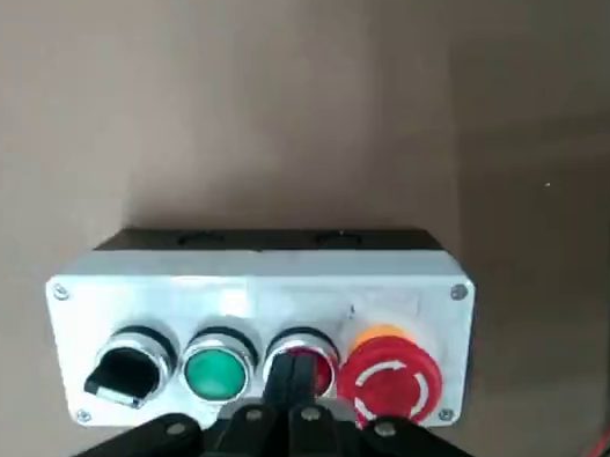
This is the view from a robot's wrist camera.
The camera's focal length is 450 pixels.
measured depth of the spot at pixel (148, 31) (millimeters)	213
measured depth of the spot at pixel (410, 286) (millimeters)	175
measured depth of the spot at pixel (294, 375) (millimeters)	139
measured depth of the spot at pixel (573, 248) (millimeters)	236
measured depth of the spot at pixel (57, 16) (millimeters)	212
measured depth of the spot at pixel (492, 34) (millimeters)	209
